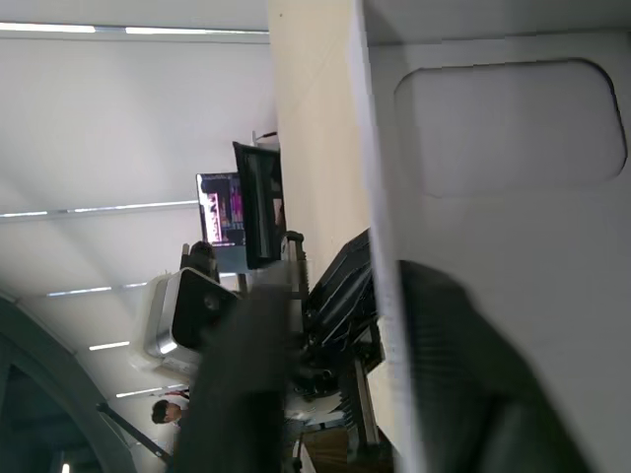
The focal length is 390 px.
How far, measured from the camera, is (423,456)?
73mm

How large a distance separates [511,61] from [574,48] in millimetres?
25

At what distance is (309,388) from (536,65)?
0.158 meters

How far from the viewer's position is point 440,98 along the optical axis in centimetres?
14.6

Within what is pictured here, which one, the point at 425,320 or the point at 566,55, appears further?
the point at 566,55

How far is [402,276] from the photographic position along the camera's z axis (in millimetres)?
84

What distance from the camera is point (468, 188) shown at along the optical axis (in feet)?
0.463

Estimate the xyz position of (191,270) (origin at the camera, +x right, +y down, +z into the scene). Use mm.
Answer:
(-58, 17, 191)

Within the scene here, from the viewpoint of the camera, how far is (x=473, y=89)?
147 millimetres

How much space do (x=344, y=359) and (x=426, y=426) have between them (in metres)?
0.090

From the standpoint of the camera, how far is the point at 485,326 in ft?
0.234

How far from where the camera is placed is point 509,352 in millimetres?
68

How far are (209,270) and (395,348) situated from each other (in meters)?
0.157

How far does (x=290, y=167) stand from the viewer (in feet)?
2.408

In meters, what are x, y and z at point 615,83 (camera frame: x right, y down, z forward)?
(0.118, -0.059, 0.148)

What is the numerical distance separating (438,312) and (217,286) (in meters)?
0.140

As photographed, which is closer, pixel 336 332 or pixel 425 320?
pixel 425 320

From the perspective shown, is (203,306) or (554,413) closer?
(554,413)

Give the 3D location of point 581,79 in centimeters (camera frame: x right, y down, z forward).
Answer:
(10.5, -6.1, 14.8)

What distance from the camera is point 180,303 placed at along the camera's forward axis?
0.580 ft
